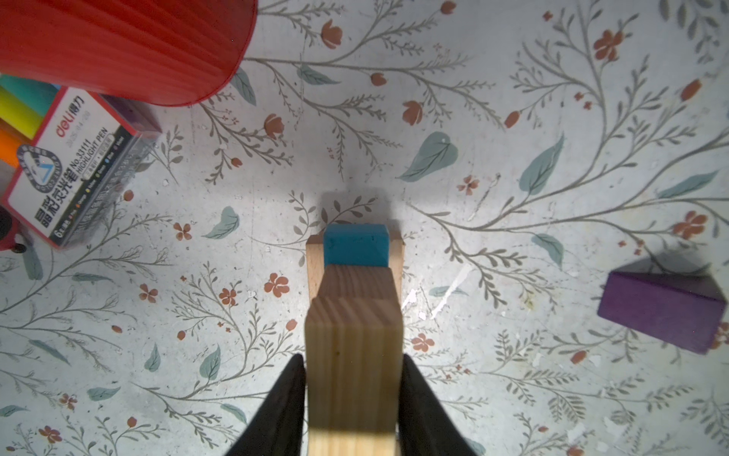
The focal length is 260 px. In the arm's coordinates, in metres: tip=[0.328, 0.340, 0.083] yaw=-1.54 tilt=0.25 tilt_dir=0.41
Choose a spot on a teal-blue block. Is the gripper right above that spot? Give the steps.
Teal-blue block: pixel (355, 244)
Spot straight below the gripper: (348, 368)
Gap right in the picture: about 0.000 m
Gap up in the picture: about 0.036 m
Picture right, in the arm's axes = (cos(yaw), sin(yaw)) = (cos(-1.54), sin(-1.54)) = (0.031, -1.000)
Picture up, in the arm's axes = (-sin(yaw), cos(yaw)) = (1.000, 0.031)
Move = gap right * picture right + gap up * picture up = 0.000 * (0.031, -1.000) + 0.036 * (1.000, 0.031) = (0.036, 0.001) m
New position = tip + move = (0.328, 0.340) + (0.036, 0.001) = (0.364, 0.341) m
Distance to move = sqrt(0.036^2 + 0.001^2) = 0.036 m
Lined up (within 0.02 m)? 0.036 >= 0.02, so no
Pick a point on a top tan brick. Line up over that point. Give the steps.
Top tan brick: pixel (353, 343)
Spot straight below the gripper: (348, 368)
Gap right in the picture: about 0.003 m
Gap up in the picture: about 0.021 m
Picture right, in the arm's axes = (cos(yaw), sin(yaw)) = (cos(-1.54), sin(-1.54)) = (0.031, -1.000)
Picture up, in the arm's axes = (-sin(yaw), cos(yaw)) = (1.000, 0.031)
Move = gap right * picture right + gap up * picture up = 0.003 * (0.031, -1.000) + 0.021 * (1.000, 0.031) = (0.021, -0.002) m
New position = tip + move = (0.328, 0.340) + (0.021, -0.002) = (0.349, 0.338) m
Distance to move = sqrt(0.021^2 + (-0.002)^2) = 0.021 m
Lined up before moving (within 0.02 m)? 0.021 >= 0.02, so no
